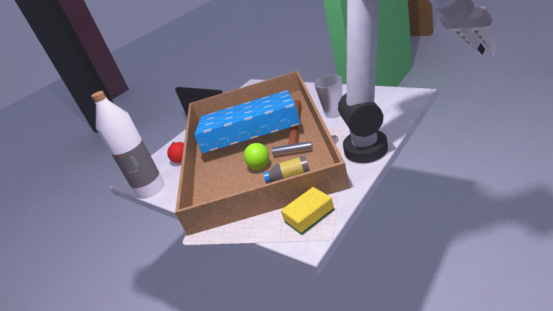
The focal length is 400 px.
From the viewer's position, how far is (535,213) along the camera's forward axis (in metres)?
1.467

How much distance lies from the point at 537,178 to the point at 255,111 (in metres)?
1.219

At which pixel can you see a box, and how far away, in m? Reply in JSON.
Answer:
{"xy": [246, 121], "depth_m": 1.131}

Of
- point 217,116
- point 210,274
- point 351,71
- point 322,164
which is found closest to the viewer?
point 351,71

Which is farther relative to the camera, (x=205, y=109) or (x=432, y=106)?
(x=432, y=106)

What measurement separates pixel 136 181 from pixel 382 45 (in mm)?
1694

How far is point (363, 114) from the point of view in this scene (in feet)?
3.025

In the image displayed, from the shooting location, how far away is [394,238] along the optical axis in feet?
5.061

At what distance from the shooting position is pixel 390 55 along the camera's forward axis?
2.370m

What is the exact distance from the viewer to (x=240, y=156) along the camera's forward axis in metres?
1.164

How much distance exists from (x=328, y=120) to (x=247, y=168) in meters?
0.301

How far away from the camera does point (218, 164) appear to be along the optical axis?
1.158 meters

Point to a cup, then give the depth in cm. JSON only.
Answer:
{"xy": [329, 94], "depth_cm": 115.8}

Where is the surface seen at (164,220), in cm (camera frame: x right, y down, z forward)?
(-56.8, 33.0, 201.2)

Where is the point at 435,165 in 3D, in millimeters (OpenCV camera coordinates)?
(731, 47, 1824)

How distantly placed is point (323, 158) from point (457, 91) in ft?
5.258

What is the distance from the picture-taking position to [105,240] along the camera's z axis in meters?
1.999

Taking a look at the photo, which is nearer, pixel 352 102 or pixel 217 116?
pixel 352 102

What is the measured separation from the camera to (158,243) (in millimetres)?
1878

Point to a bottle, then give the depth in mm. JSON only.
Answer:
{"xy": [286, 170], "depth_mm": 971}
